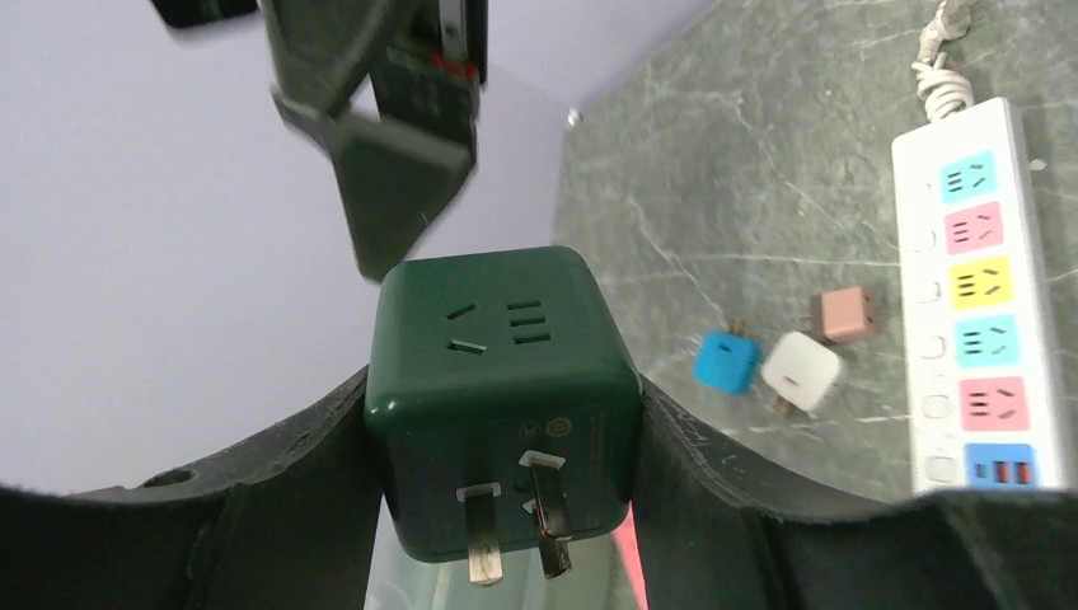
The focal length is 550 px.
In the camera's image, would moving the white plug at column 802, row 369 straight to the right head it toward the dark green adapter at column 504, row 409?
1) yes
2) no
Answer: 2)
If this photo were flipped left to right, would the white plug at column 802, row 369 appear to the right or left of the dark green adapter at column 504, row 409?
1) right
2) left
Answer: 2)
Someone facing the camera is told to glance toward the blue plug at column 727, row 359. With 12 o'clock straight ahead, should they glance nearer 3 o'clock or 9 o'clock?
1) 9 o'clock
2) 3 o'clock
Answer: 1)
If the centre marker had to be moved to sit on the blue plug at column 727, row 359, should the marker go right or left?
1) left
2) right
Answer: 2)
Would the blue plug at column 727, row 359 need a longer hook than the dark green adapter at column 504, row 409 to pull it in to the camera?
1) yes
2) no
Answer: 1)
